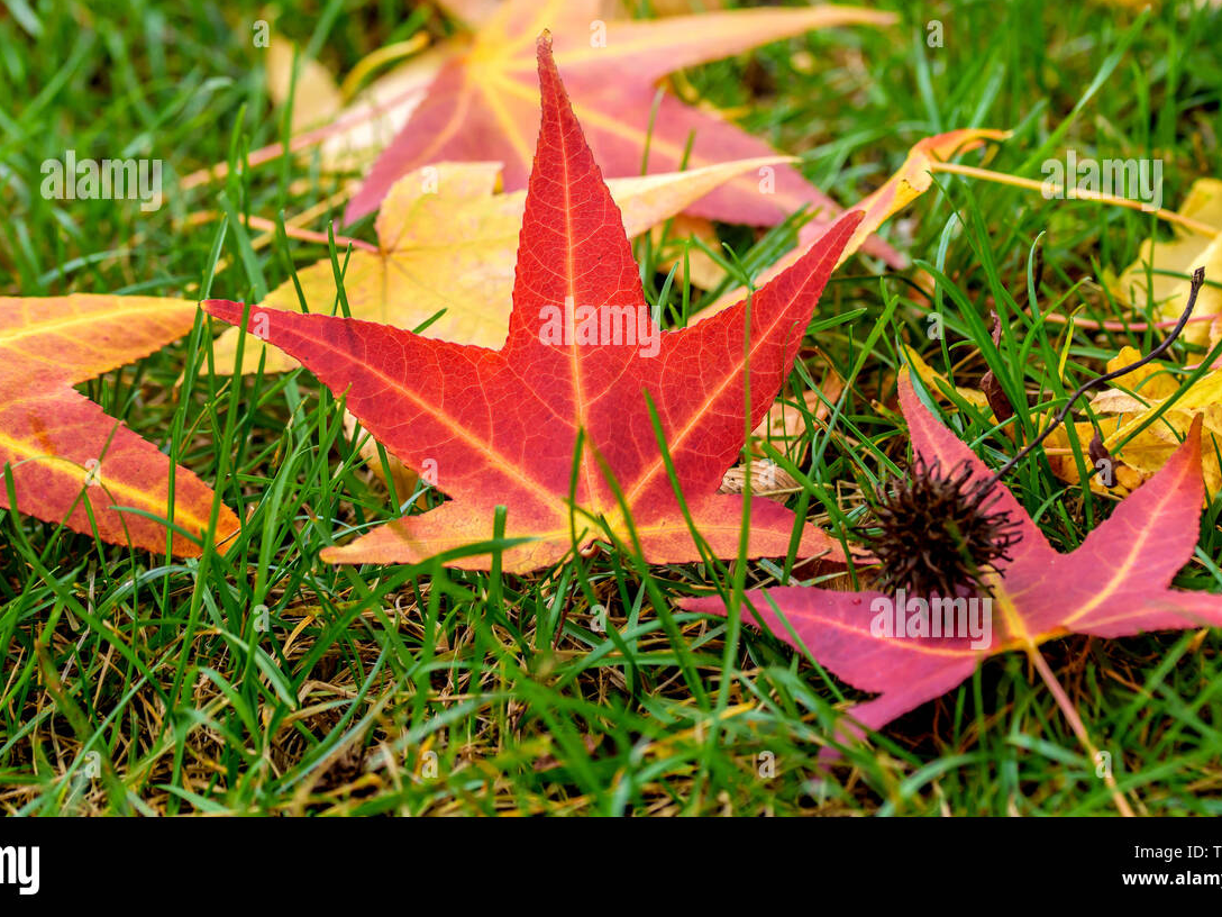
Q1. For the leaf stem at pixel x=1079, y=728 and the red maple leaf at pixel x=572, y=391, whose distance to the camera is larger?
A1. the red maple leaf

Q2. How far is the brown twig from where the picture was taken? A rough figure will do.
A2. 32 cm

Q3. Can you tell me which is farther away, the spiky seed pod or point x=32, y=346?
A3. point x=32, y=346

